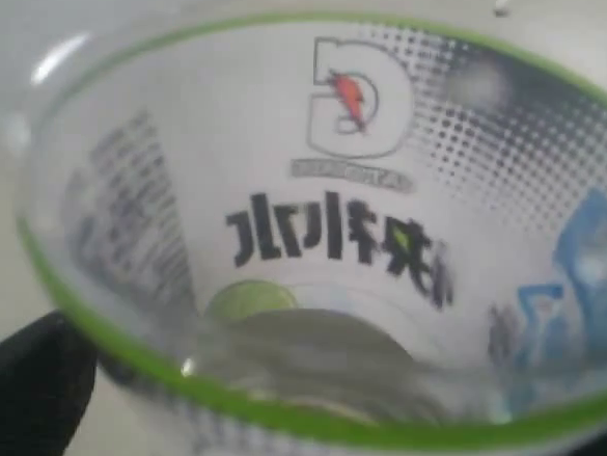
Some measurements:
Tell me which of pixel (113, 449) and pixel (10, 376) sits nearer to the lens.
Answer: pixel (10, 376)
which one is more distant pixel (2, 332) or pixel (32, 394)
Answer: pixel (2, 332)
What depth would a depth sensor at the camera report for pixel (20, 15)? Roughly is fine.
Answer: 28 centimetres
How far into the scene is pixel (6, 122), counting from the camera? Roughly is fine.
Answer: 29 centimetres
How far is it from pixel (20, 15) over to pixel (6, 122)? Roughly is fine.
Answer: 6 centimetres
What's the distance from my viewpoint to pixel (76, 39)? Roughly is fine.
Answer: 32 centimetres
